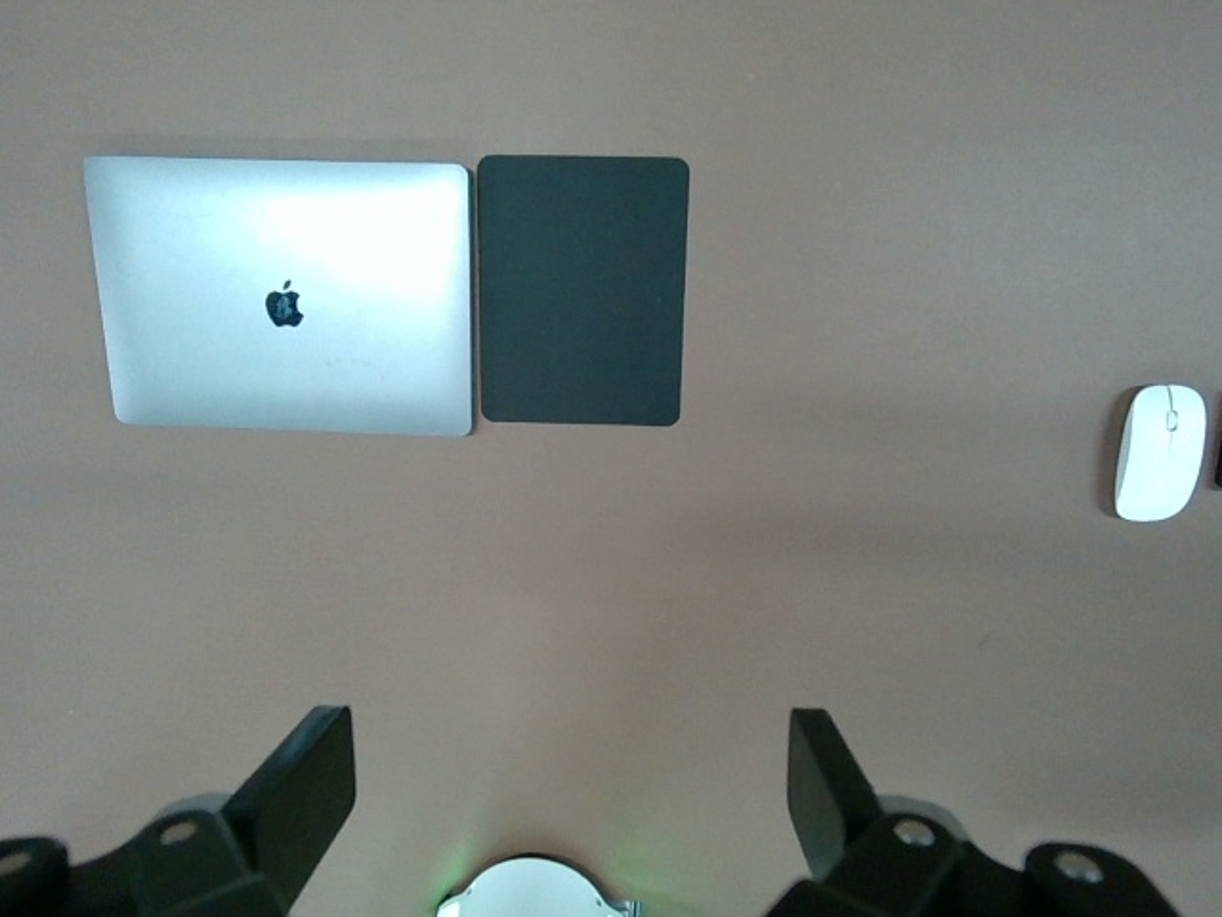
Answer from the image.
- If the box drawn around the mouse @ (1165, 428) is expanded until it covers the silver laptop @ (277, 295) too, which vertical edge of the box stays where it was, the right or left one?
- right
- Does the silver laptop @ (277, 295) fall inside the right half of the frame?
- no
